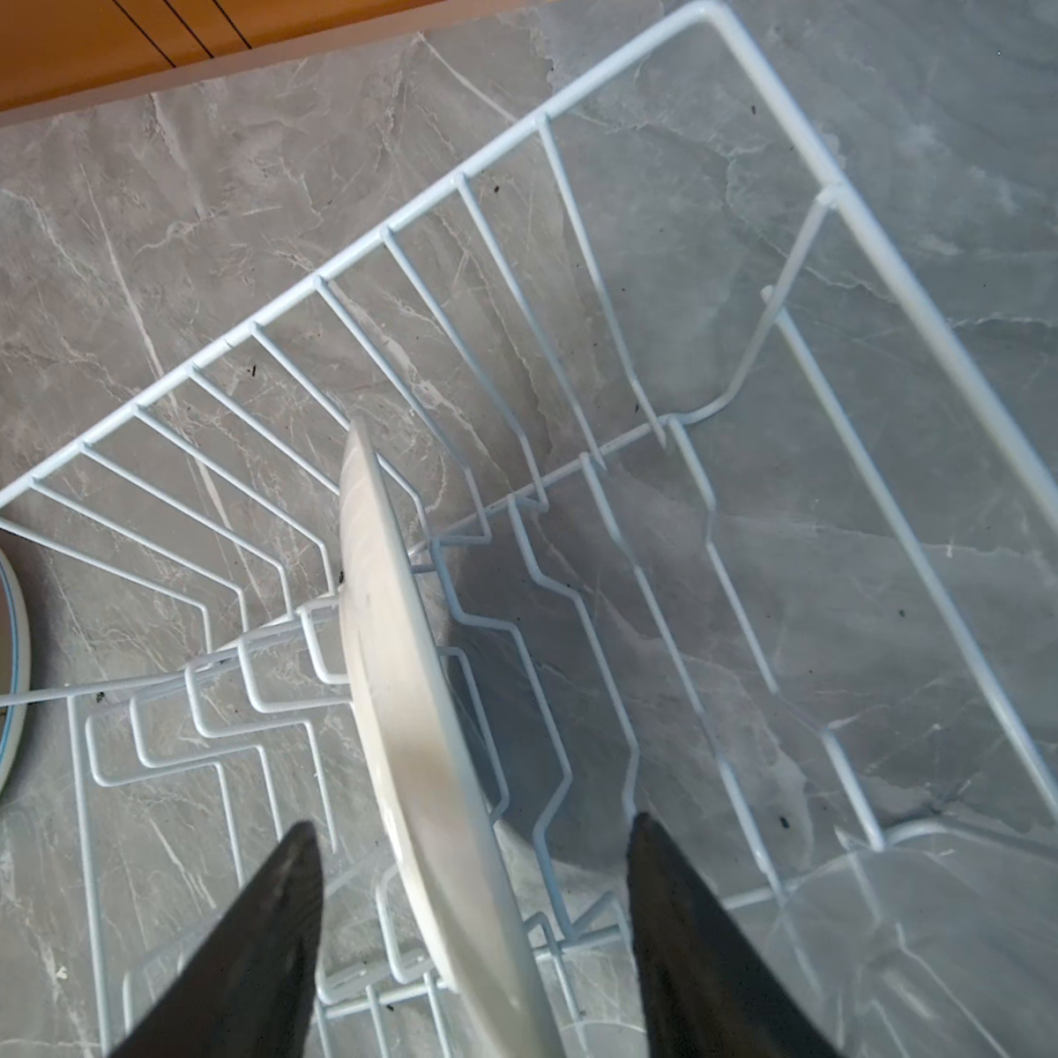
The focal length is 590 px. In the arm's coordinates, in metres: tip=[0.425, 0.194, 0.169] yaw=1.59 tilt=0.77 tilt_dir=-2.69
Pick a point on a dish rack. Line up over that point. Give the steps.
Dish rack: at (367, 989)
Where the gripper would land: (614, 734)
Gap right in the picture ≈ -0.108 m
Gap up in the picture ≈ -0.101 m
Picture right, in the arm's axes = (cos(yaw), sin(yaw)) = (cos(1.59), sin(1.59)) = (-0.019, 1.000)
Picture up, in the arm's axes = (-sin(yaw), cos(yaw)) = (-1.000, -0.019)
Move = gap right × picture right + gap up × picture up = -0.108 × (-0.019, 1.000) + (-0.101) × (-1.000, -0.019) = (0.103, -0.106) m
New position = tip + move = (0.425, 0.194) + (0.103, -0.106) = (0.528, 0.088) m
Length of the move = √(0.103² + (-0.106)²) = 0.148 m
Lined up before the move (within 0.02 m)? 0.148 ≥ 0.02, so no
